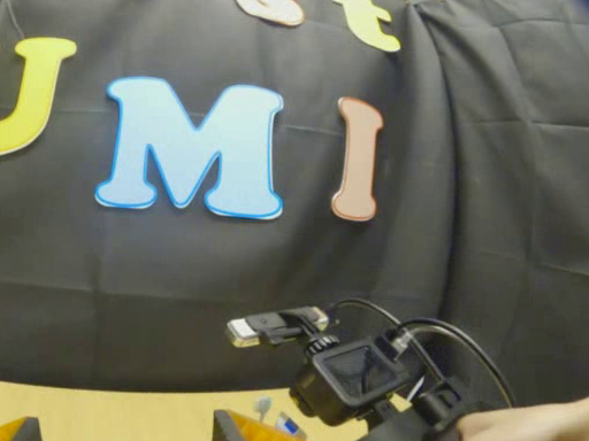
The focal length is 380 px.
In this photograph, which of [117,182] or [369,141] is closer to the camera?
[117,182]

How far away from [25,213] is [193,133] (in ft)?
1.386

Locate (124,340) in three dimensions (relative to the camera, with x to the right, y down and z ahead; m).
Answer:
(-0.346, 0.295, 0.681)

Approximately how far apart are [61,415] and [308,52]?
3.728 ft

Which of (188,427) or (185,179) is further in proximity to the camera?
(185,179)

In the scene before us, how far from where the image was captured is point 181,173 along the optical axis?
769 millimetres

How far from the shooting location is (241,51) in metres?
0.882

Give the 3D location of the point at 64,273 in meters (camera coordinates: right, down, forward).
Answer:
(-0.459, 0.123, 0.629)

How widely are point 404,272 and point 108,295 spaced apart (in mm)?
811

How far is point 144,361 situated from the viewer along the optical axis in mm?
698

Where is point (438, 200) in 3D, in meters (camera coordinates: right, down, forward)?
(0.486, -0.080, 1.140)

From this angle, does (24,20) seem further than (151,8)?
No

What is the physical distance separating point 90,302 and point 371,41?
120.9 cm

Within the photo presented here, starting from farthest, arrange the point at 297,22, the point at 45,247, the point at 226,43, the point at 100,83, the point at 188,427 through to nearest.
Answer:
the point at 297,22 → the point at 226,43 → the point at 100,83 → the point at 45,247 → the point at 188,427

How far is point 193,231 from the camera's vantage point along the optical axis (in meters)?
0.770

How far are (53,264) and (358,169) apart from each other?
0.792 meters

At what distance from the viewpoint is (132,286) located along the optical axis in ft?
2.292

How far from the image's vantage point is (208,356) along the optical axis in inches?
30.26

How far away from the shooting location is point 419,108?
1142mm

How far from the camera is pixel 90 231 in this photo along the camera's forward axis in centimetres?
66.4

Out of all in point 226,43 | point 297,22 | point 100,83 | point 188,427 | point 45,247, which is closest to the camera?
point 188,427

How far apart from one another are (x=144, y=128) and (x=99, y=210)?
0.236 m

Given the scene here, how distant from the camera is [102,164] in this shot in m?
0.690
